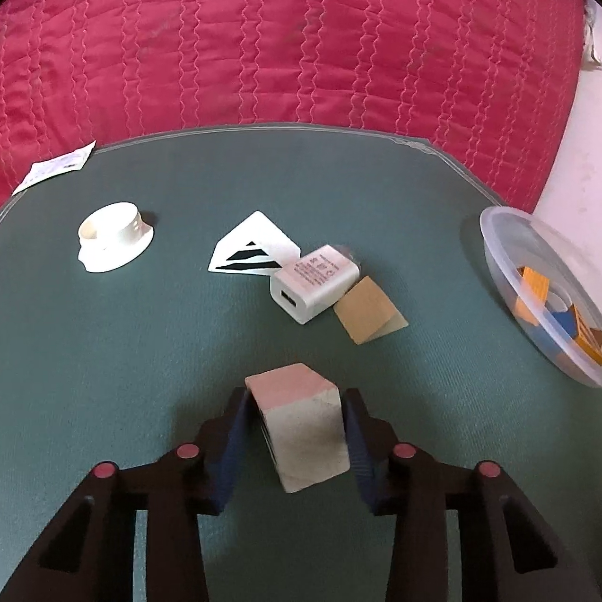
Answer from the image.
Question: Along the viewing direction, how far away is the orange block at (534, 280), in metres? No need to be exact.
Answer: Estimated at 0.17 m.

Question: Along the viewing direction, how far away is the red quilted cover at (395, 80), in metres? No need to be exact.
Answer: Estimated at 0.38 m.

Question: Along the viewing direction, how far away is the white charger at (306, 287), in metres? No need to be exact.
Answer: Estimated at 0.15 m.

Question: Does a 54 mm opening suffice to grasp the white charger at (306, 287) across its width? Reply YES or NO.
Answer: YES.

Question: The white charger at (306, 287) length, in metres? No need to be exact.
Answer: I'd guess 0.05 m.

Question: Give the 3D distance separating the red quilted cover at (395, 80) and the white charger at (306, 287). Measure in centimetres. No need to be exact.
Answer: ~51 cm

